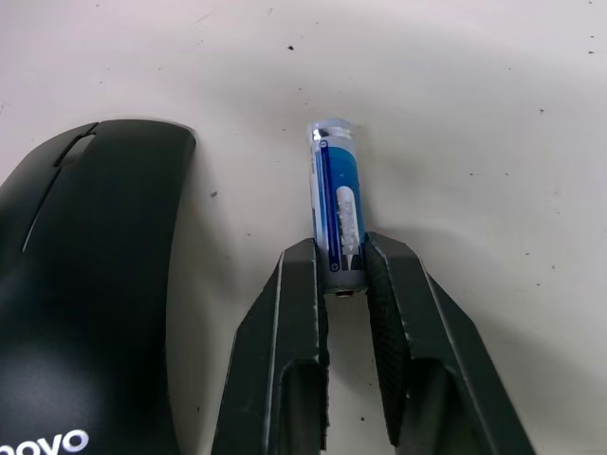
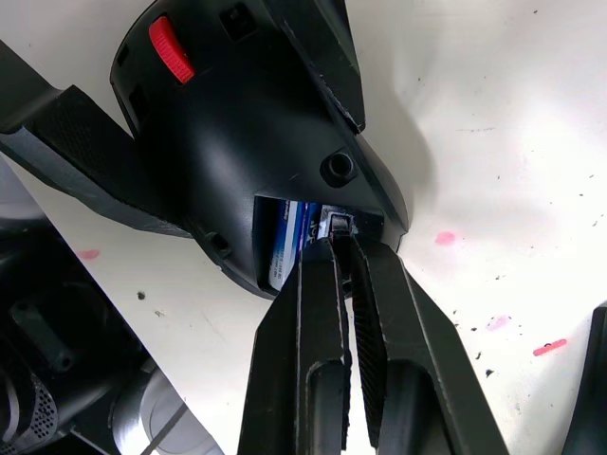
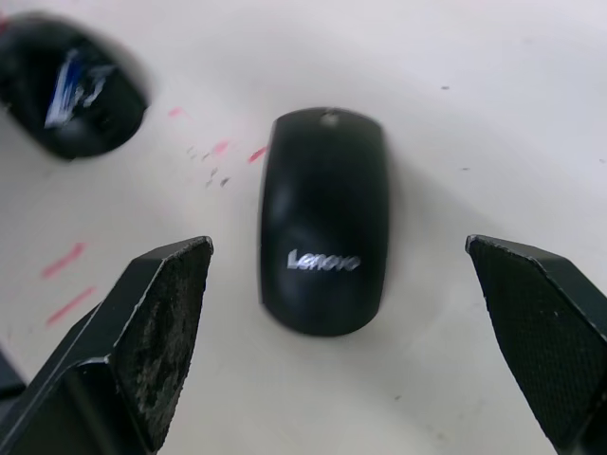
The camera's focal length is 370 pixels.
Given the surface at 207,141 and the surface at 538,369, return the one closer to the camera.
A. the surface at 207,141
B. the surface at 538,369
B
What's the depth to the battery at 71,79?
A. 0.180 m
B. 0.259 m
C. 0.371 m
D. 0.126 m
A
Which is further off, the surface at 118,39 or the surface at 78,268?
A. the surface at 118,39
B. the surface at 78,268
A
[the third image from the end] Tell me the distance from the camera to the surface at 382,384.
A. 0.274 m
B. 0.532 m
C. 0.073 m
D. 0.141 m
C
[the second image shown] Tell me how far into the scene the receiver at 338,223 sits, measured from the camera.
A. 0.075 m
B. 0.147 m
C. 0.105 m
C
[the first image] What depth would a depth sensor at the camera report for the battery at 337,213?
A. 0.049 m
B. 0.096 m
B
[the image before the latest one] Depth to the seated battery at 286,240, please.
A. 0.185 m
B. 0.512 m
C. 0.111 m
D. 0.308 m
C
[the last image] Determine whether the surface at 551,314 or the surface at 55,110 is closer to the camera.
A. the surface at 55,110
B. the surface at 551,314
B
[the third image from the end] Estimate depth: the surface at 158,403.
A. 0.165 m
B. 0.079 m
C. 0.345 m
B
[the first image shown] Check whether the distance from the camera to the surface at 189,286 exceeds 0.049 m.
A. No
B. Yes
B
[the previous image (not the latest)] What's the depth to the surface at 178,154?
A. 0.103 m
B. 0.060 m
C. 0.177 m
A
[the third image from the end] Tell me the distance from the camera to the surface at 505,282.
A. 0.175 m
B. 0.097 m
B
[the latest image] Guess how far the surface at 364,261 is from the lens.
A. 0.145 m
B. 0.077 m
A
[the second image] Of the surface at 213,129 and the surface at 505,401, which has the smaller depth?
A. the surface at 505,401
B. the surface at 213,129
B
